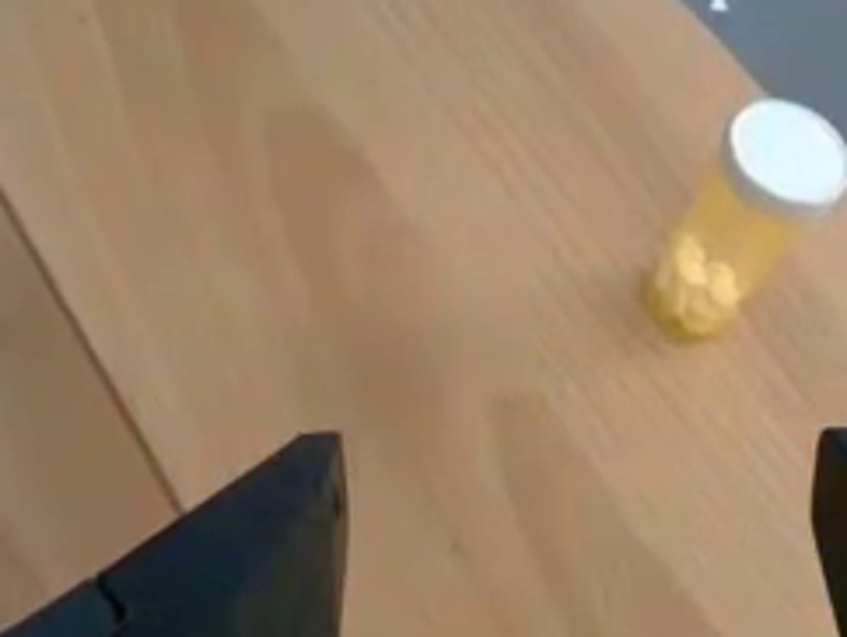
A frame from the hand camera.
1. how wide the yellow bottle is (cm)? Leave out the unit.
2.3
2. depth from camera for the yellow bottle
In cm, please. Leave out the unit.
23.7
